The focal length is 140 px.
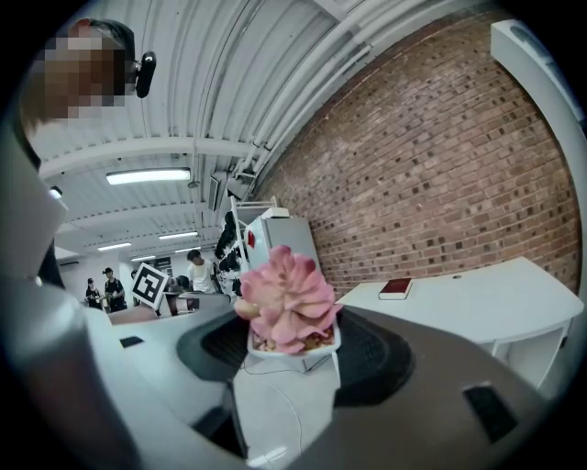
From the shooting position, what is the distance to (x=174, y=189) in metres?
2.256

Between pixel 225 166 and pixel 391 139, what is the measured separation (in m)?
2.506

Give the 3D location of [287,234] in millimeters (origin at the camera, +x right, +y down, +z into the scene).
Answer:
(-69, -1, 1268)

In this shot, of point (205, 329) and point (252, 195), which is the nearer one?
point (205, 329)

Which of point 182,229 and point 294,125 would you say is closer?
point 294,125

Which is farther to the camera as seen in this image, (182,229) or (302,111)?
(182,229)

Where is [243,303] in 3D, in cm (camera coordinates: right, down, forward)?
(-3.1, 4.2, 7.6)

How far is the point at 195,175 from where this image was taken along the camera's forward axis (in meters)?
1.980

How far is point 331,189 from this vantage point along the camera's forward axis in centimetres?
126.9

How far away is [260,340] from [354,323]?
0.057 meters

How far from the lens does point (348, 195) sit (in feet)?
3.705

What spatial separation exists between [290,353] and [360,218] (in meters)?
1.160

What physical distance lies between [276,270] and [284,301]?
1.9cm

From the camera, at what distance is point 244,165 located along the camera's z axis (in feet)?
6.060

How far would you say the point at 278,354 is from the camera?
6.8 cm

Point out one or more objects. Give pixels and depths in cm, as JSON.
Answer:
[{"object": "small white pot", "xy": [293, 348], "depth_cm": 6.7}, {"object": "pink flower", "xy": [286, 298], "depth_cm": 7.5}]

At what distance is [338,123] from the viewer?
108.3 centimetres

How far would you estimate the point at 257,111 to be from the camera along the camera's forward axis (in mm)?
1401
